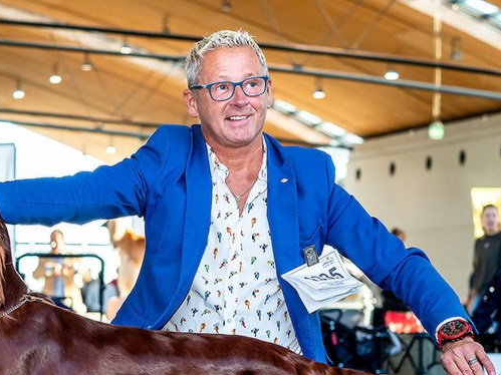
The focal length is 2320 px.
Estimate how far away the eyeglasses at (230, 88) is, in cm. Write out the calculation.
Edges: (190, 91), (269, 80)
True size ≈ 16.5 cm
Apparent size = √((269 − 190)² + (91 − 80)²) = 80 px
Depth = focal length × true size / apparent size = 2320 × 16.5 / 80 = 478.5 cm
